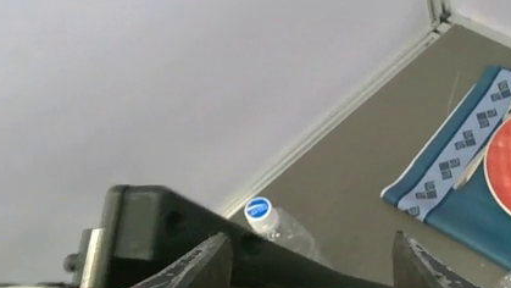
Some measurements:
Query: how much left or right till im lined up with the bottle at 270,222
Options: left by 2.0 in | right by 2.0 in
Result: left by 2.0 in
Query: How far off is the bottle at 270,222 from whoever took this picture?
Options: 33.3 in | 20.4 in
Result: 20.4 in
